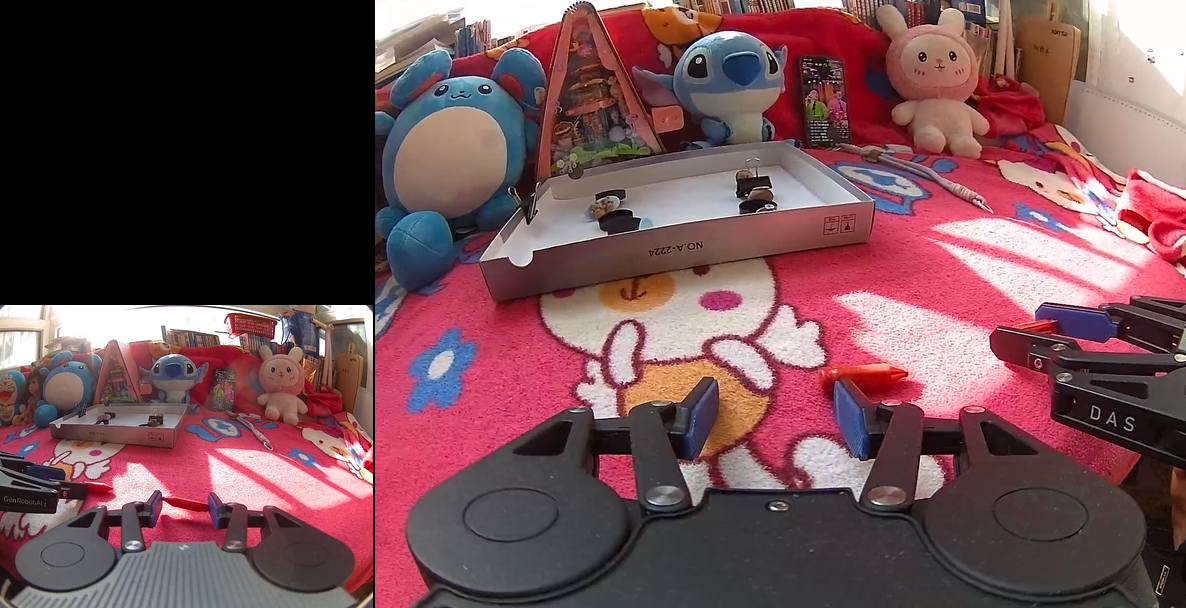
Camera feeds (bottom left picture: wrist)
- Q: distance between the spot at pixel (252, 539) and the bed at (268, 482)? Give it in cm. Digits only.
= 10.1
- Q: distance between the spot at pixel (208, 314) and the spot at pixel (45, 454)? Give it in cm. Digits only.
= 83.3
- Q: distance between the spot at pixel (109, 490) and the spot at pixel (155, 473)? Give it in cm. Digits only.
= 6.6
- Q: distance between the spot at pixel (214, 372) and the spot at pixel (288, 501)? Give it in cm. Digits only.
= 51.1
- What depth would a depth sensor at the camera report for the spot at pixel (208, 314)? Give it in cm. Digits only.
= 61.2
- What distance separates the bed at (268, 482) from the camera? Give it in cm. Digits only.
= 20.7
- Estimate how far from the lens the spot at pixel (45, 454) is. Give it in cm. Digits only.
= 25.4
